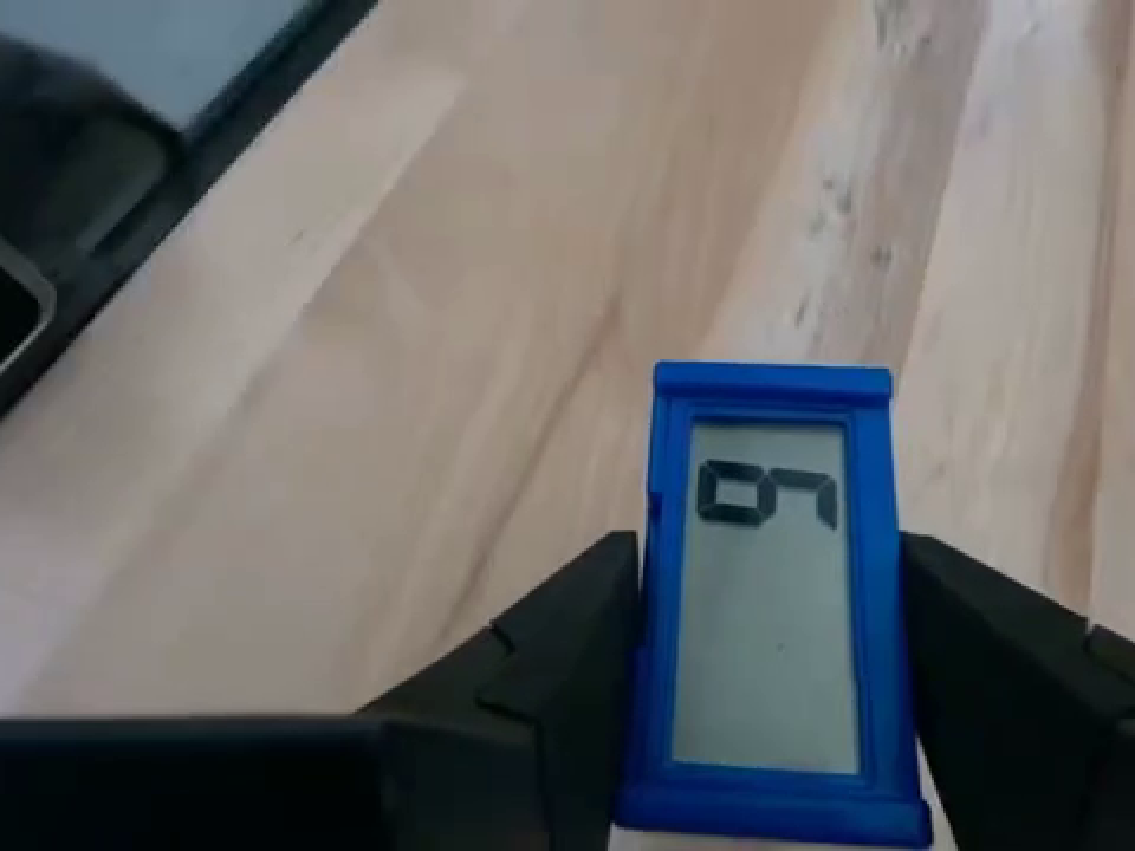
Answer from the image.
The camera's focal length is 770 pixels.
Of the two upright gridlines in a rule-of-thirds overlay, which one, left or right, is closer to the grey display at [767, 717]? right
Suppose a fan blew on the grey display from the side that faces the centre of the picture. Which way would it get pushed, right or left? right
